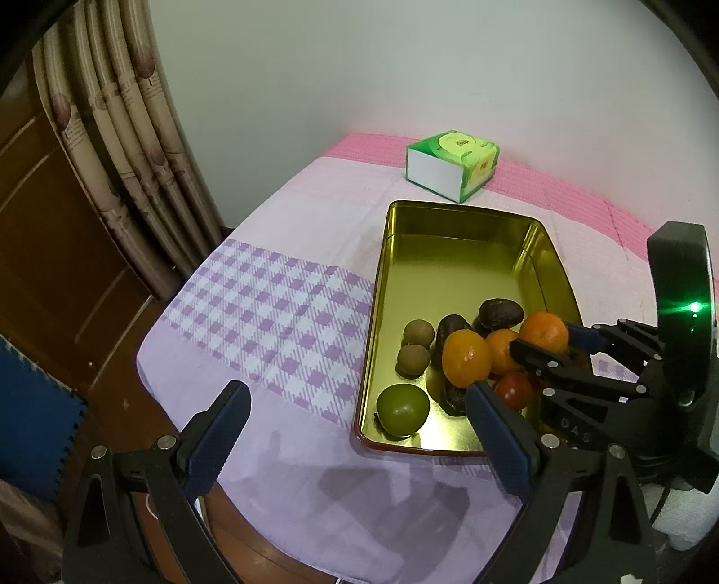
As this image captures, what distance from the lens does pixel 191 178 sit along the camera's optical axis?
806 mm

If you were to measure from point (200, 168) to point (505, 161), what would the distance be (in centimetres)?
98.2

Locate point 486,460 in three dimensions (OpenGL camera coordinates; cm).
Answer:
(9.5, -11.4, -16.6)

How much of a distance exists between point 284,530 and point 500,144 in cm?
63.0

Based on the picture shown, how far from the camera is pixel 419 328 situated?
213mm

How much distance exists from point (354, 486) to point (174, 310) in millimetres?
263

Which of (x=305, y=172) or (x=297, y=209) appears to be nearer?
(x=297, y=209)

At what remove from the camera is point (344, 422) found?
194 millimetres

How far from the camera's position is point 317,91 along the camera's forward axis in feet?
1.55

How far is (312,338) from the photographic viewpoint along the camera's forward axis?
235 mm

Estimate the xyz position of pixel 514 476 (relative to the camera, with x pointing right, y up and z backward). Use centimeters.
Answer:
(4.8, -5.2, -6.3)

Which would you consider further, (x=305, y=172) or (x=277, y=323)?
(x=305, y=172)

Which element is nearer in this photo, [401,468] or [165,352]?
[401,468]

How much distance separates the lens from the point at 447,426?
18.4 centimetres

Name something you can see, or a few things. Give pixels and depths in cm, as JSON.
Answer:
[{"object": "green tissue box", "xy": [451, 164], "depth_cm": 31.0}, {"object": "gold metal tray", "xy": [453, 228], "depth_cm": 28.7}]

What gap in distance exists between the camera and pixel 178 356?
236 mm

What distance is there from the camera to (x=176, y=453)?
0.06 metres

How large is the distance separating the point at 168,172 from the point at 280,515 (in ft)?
3.37
